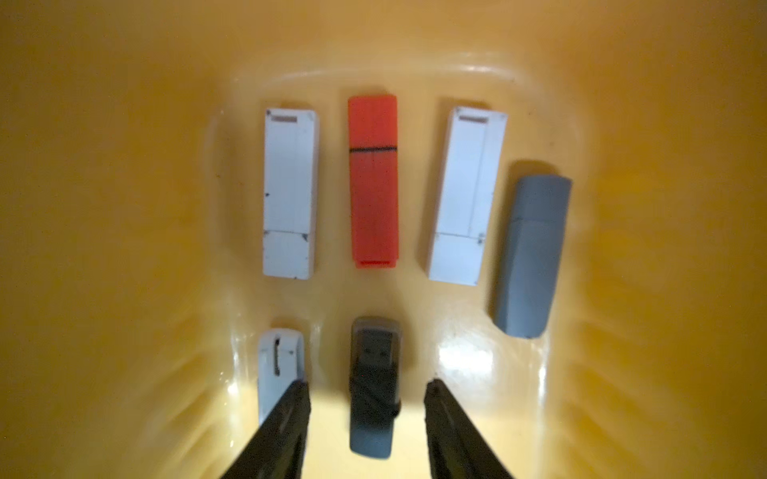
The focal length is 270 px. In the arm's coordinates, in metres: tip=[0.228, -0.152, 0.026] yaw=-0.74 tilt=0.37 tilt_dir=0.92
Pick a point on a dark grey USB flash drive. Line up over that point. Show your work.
Dark grey USB flash drive: pixel (374, 384)
Spot straight below the gripper: (373, 383)
Error right in the image ≈ 0.001 m
Error up in the image ≈ -0.001 m
Image right, in the arm's axes = (cos(yaw), sin(yaw)) = (cos(-0.74), sin(-0.74)) = (0.738, -0.674)
Image up, in the arm's axes = (-sin(yaw), cos(yaw)) = (0.674, 0.738)
Move = error right × image right + error up × image up = 0.001 × (0.738, -0.674) + (-0.001) × (0.674, 0.738) = (0.000, -0.001) m
Goal = tip + move = (0.228, -0.152) + (0.000, -0.001) = (0.228, -0.153) m
Length of the move = √(0.000² + (-0.001)²) = 0.001 m
Lined up before moving (within 0.02 m)? 0.001 < 0.02, so yes
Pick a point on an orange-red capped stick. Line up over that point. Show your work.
Orange-red capped stick: pixel (374, 183)
Spot straight below the gripper: (373, 383)
Error right in the image ≈ 0.001 m
Error up in the image ≈ 0.069 m
Image right, in the arm's axes = (cos(yaw), sin(yaw)) = (cos(-0.74), sin(-0.74)) = (0.738, -0.674)
Image up, in the arm's axes = (-sin(yaw), cos(yaw)) = (0.674, 0.738)
Move = error right × image right + error up × image up = 0.001 × (0.738, -0.674) + 0.069 × (0.674, 0.738) = (0.047, 0.050) m
Goal = tip + move = (0.228, -0.152) + (0.047, 0.050) = (0.275, -0.102) m
Length of the move = √(0.047² + 0.050²) = 0.069 m
Lined up before moving (within 0.02 m)? 0.069 ≥ 0.02, so no
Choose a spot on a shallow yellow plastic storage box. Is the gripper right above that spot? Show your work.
Shallow yellow plastic storage box: pixel (124, 206)
Spot straight below the gripper: (373, 383)
Error right in the image ≈ -0.071 m
Error up in the image ≈ 0.061 m
Image right, in the arm's axes = (cos(yaw), sin(yaw)) = (cos(-0.74), sin(-0.74)) = (0.738, -0.674)
Image up, in the arm's axes = (-sin(yaw), cos(yaw)) = (0.674, 0.738)
Move = error right × image right + error up × image up = -0.071 × (0.738, -0.674) + 0.061 × (0.674, 0.738) = (-0.011, 0.093) m
Goal = tip + move = (0.228, -0.152) + (-0.011, 0.093) = (0.217, -0.059) m
Length of the move = √((-0.011)² + 0.093²) = 0.094 m
Lined up (within 0.02 m)? 0.094 ≥ 0.02, so no
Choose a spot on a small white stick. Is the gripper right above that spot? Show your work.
Small white stick: pixel (277, 360)
Spot straight below the gripper: (373, 383)
Error right in the image ≈ -0.037 m
Error up in the image ≈ 0.007 m
Image right, in the arm's axes = (cos(yaw), sin(yaw)) = (cos(-0.74), sin(-0.74)) = (0.738, -0.674)
Image up, in the arm's axes = (-sin(yaw), cos(yaw)) = (0.674, 0.738)
Move = error right × image right + error up × image up = -0.037 × (0.738, -0.674) + 0.007 × (0.674, 0.738) = (-0.023, 0.030) m
Goal = tip + move = (0.228, -0.152) + (-0.023, 0.030) = (0.205, -0.122) m
Length of the move = √((-0.023)² + 0.030²) = 0.038 m
Lined up (within 0.02 m)? 0.038 ≥ 0.02, so no
